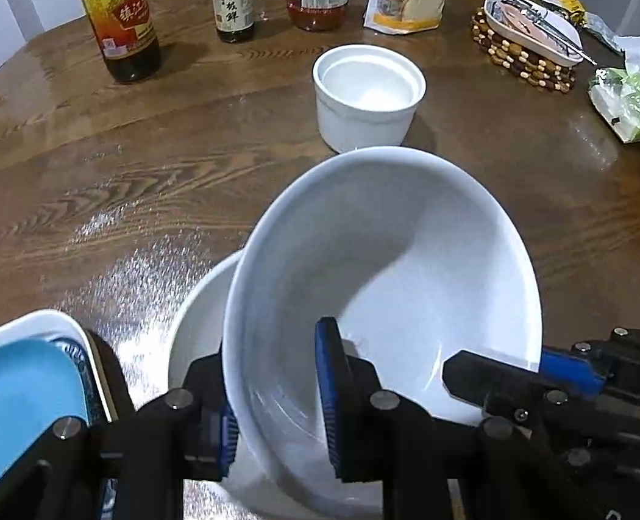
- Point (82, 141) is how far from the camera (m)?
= 0.293
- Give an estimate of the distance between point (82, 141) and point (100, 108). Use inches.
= 1.9
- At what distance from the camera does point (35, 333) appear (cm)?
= 18.8
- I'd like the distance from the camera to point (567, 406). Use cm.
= 8.9
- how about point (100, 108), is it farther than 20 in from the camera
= nope
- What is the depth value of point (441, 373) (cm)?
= 14.4
